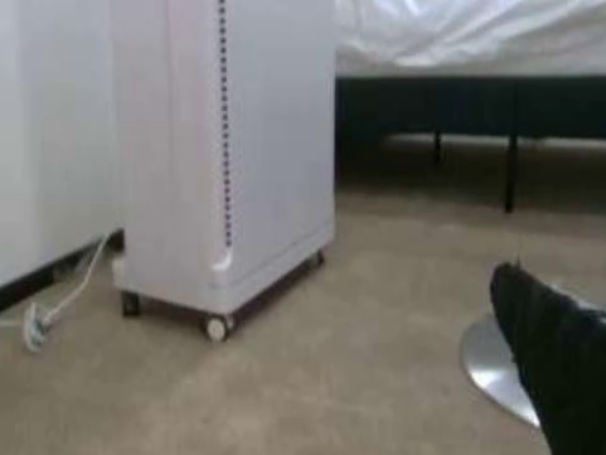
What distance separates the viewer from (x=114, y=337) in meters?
1.202

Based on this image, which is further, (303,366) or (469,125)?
(469,125)

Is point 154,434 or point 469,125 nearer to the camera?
point 154,434

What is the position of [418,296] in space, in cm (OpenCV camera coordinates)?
(24.9, 11.6, 141.4)

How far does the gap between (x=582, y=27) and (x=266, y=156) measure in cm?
114.4

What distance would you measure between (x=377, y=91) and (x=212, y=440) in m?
1.535

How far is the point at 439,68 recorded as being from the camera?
6.882 ft

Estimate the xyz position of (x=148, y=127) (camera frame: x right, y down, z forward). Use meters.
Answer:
(-0.300, -0.146, 1.157)

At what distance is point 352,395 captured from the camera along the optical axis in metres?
1.033

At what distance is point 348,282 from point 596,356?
4.539 ft

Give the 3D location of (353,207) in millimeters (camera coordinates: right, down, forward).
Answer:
(154, -49, 2073)

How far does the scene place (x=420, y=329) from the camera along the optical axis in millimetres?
1267

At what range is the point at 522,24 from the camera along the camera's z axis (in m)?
1.975

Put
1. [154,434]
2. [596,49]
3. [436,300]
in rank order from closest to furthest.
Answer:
[154,434] → [436,300] → [596,49]

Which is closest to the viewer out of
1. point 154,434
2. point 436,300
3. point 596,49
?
point 154,434

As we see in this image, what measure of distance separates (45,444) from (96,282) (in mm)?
622

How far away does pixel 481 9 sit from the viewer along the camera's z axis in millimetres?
2008

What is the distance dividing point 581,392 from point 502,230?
5.994ft

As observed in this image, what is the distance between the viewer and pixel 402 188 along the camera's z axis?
2.315 metres

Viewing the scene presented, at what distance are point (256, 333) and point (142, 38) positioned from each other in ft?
1.590

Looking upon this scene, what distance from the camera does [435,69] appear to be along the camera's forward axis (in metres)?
2.108

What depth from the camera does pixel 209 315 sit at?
1.195 m
